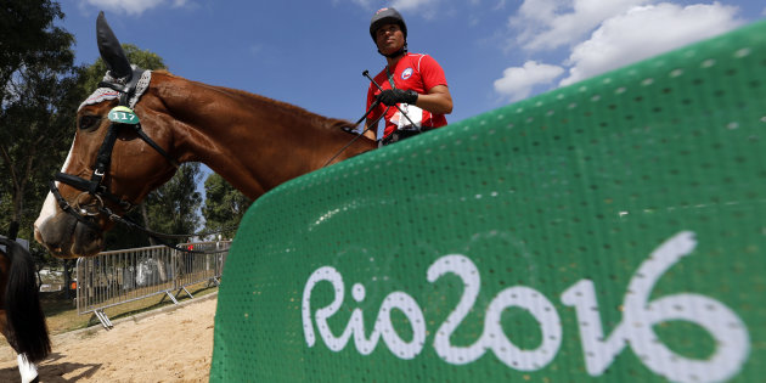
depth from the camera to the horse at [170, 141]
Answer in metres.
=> Approximately 1.99 meters.
